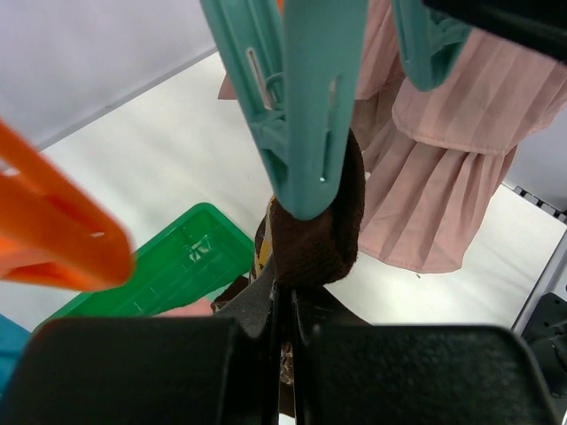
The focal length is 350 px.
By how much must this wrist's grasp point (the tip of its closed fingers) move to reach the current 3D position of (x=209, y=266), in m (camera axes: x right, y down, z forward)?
(-0.106, 0.052, 0.323)

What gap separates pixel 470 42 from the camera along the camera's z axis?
0.623 ft

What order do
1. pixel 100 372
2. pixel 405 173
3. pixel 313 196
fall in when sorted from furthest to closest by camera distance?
pixel 405 173
pixel 313 196
pixel 100 372

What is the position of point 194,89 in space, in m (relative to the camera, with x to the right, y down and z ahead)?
(-0.178, -0.235, 0.654)

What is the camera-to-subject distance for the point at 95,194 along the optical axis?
0.53 m

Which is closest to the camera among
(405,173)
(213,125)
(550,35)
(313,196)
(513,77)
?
(550,35)

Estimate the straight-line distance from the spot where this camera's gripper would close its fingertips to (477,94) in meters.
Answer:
0.16

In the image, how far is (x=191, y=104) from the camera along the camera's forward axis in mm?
635

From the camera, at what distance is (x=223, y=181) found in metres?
0.55

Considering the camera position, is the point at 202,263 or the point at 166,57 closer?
the point at 202,263

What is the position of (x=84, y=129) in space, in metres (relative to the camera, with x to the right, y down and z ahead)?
(-0.350, -0.145, 0.590)

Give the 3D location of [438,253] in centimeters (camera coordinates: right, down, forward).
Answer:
(12.0, 3.2, 27.7)

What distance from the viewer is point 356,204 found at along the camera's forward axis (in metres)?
0.12

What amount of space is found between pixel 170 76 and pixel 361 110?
487 mm

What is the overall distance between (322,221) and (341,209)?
11mm

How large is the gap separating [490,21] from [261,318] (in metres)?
0.08

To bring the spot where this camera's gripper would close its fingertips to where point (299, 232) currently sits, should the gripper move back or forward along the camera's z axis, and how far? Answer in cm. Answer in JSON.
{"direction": "back", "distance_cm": 4.2}

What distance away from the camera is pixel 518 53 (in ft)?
0.63

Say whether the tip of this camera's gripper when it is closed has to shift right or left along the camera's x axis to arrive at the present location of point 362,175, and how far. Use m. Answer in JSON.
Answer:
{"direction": "right", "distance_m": 0.028}

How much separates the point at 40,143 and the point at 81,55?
164mm

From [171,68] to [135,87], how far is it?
0.271 ft

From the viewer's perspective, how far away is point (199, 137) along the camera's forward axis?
0.59 m

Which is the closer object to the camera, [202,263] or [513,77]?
[513,77]

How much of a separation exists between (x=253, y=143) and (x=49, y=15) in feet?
1.12

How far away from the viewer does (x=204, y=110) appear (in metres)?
0.63

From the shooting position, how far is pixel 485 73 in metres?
0.20
